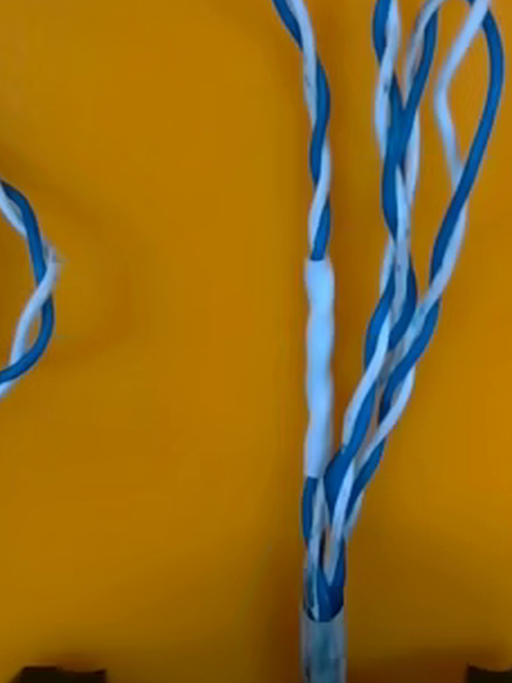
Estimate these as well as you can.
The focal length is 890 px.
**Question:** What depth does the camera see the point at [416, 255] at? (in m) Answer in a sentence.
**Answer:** The depth is 0.087 meters.

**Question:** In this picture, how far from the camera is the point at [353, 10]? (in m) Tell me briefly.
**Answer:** Somewhere near 0.079 meters.

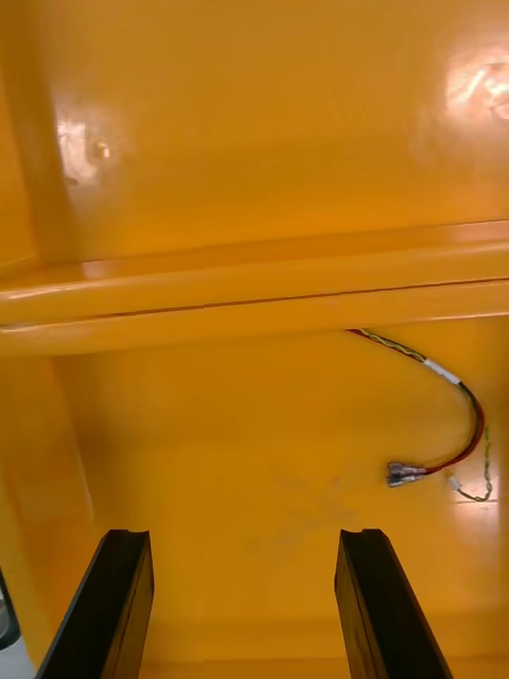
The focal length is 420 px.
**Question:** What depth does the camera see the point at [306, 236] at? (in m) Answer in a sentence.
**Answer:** The depth is 0.226 meters.

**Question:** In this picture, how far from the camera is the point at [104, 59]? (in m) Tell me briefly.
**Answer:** Somewhere near 0.206 meters.

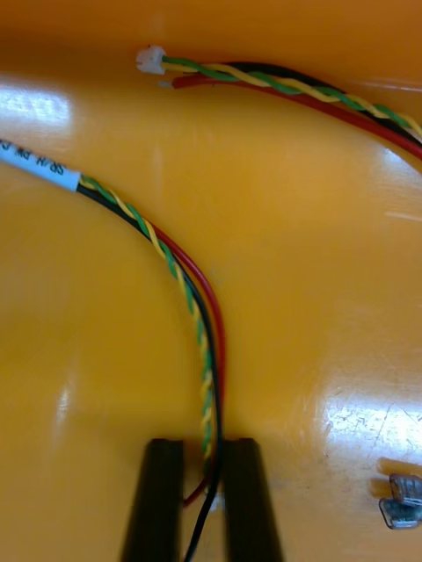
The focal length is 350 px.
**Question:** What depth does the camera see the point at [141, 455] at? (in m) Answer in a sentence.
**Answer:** The depth is 0.102 meters.

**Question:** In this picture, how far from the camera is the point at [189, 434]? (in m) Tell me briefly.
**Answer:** Somewhere near 0.099 meters.

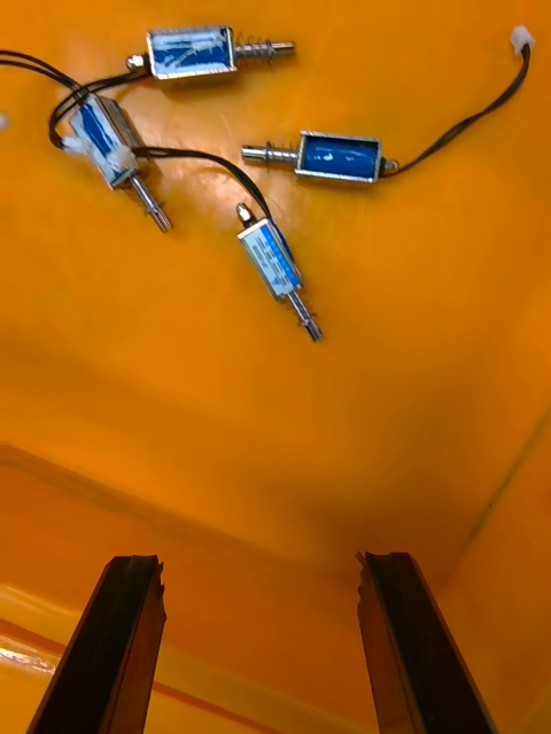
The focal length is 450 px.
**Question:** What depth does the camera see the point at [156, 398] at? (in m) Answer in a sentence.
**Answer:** The depth is 0.202 meters.

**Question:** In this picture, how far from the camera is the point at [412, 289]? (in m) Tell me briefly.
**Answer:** Somewhere near 0.187 meters.

